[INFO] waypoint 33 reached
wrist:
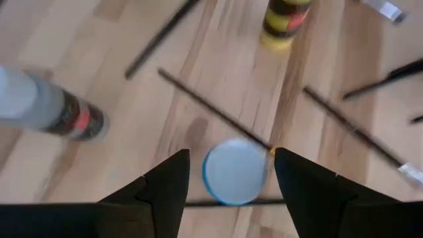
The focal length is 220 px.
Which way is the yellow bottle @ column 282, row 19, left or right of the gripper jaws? Right.
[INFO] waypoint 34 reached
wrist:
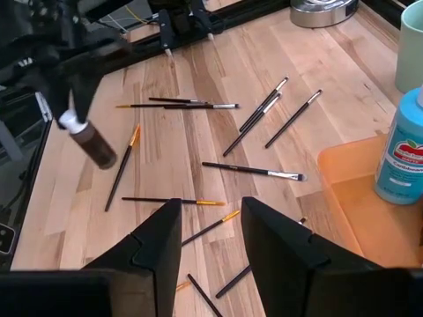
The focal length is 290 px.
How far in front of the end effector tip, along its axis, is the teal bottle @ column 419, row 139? 14.0 cm.
